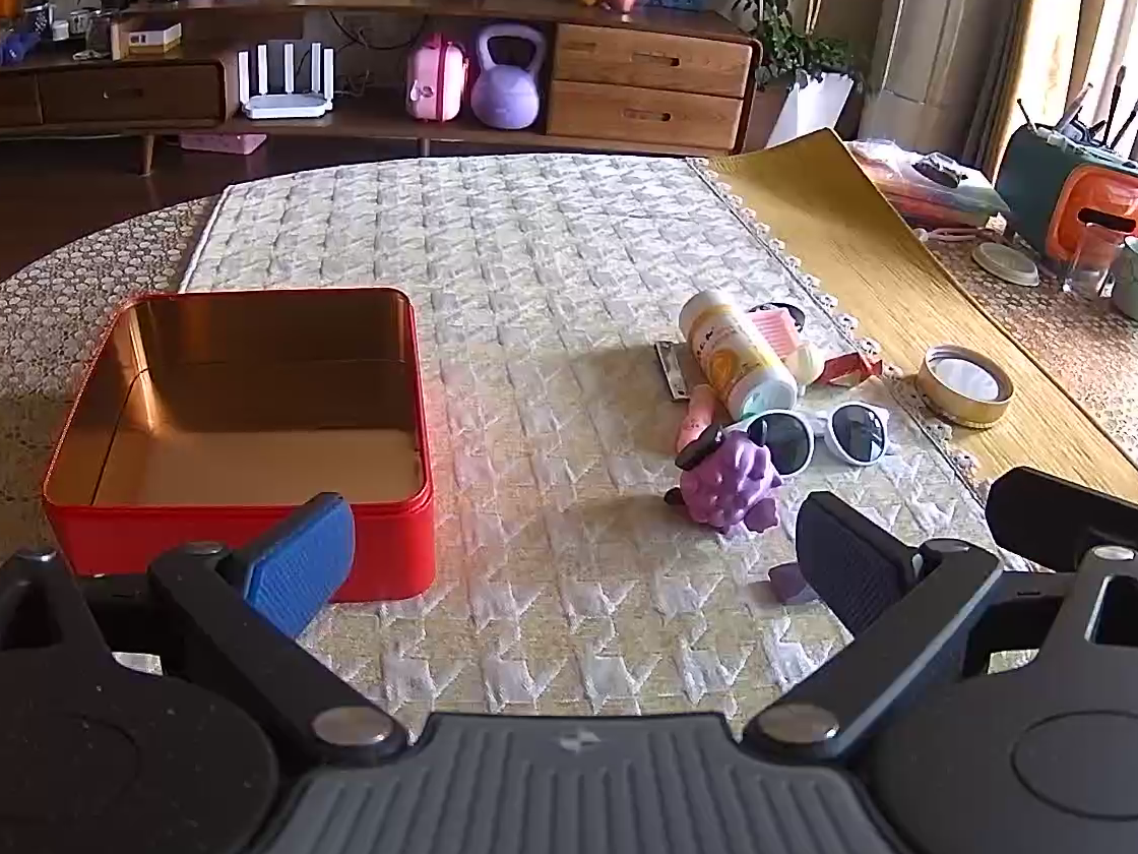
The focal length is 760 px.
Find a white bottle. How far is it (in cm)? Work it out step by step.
Location: (734, 355)
Edges: (705, 378), (763, 338)
Span in pixels = sqrt((763 - 705)^2 + (378 - 338)^2) = 70 px
True span ≈ 4.4 cm
Distance = focal length * true span / span in pixels = 760 * 4.4 / 70 = 47.8 cm
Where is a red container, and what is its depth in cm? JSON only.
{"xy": [214, 411], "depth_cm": 42.3}
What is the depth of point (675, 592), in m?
0.351
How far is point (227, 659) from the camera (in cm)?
6.9
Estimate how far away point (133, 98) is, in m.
1.681
